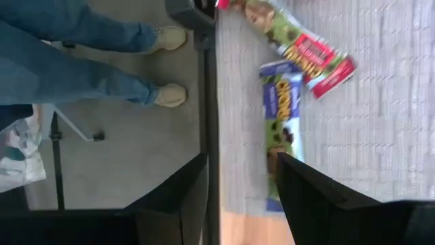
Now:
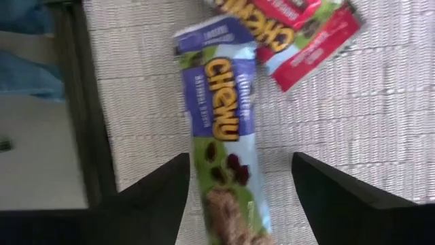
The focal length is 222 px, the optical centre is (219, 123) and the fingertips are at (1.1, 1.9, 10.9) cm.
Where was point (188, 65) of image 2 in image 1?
[266, 82]
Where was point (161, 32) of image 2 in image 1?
[253, 65]
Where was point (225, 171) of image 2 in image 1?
[281, 136]
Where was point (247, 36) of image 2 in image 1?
[298, 70]
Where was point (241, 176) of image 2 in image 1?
[289, 139]
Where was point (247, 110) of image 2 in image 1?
[295, 105]
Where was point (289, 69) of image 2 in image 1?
[320, 87]
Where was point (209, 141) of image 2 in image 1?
[273, 121]
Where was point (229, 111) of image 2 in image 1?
[286, 106]
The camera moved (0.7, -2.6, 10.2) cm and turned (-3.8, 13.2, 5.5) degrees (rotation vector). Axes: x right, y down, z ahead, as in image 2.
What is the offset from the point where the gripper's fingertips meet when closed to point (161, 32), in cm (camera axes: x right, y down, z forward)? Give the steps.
Same point in image 1: (253, 65)
Lens distortion: small
With the camera's turn undone = (253, 65) rotated by (3.8, -13.2, -5.5) degrees = (195, 49)
Disparity in x = 195 − 161 = 34 px
Pixels from centre = 195 − 219 = -24 px
Depth = (focal length × move right − pixels from centre × move ahead) / disparity = (222 × 0.7 − (-24) × 10.2) / 34 = (155.4 − (-244.8)) / 34 = 400.2 / 34 = 11.8 cm
Right of the camera = (x − centre x) × depth / focal length = (161 − 219) × 11.8 / 222 = -3.1 cm
Down from the camera = (y − centre y) × depth / focal length = (32 − 123) × 11.8 / 222 = -4.8 cm
From the fingertips = (right, down, depth) − fingertips = (-3.1, -4.8, 11.8) − (1.1, 1.9, 10.9) = (-4.2, -6.7, 0.9) cm
Is that point where the fingertips would close? no
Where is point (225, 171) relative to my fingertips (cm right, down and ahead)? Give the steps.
Same point in image 1: (281, 136)
Lens distortion: small
With the camera's turn undone = (281, 136) rotated by (3.8, -13.2, -5.5) degrees = (229, 118)
Disparity in y = 118 − 171 = -53 px
Pixels from centre = 118 − 123 = -5 px
Depth = (focal length × move down − pixels from centre × move ahead) / disparity = (222 × (-2.6) − (-5) × 10.2) / (-53) = (-577.2 − (-51)) / (-53) = -526.2 / (-53) = 9.9 cm
Right of the camera = (x − centre x) × depth / focal length = (225 − 219) × 9.9 / 222 = 0.3 cm
Down from the camera = (y − centre y) × depth / focal length = (171 − 123) × 9.9 / 222 = 2.1 cm
From the fingertips = (right, down, depth) − fingertips = (0.3, 2.1, 9.9) − (1.1, 1.9, 10.9) = (-0.8, 0.2, -1.0) cm
Is that point where the fingertips would close? yes
